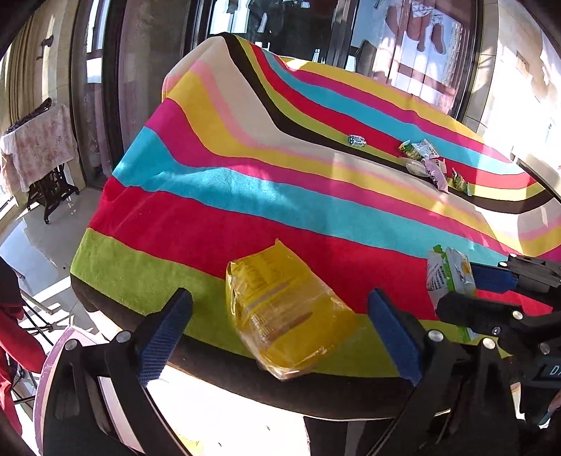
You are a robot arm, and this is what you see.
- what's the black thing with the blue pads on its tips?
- it's a robot gripper with padded fingers.
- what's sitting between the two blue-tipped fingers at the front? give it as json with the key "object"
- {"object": "yellow wrapped packet"}
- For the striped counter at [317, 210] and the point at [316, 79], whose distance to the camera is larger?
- The point at [316, 79].
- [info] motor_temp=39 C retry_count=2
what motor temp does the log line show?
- 39 C
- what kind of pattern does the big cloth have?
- it has wide, colourful stripes running across it.
